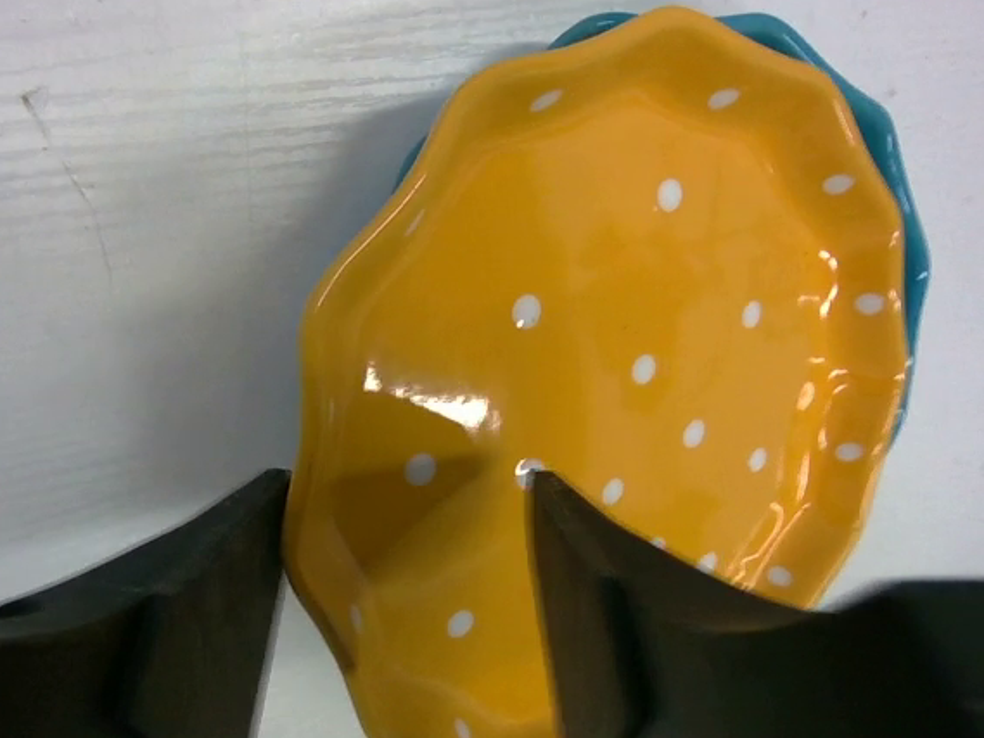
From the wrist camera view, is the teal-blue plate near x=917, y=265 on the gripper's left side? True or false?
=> false
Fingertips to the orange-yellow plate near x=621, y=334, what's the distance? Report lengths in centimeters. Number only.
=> 6.8
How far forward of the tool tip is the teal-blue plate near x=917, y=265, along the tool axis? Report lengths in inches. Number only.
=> 3.0
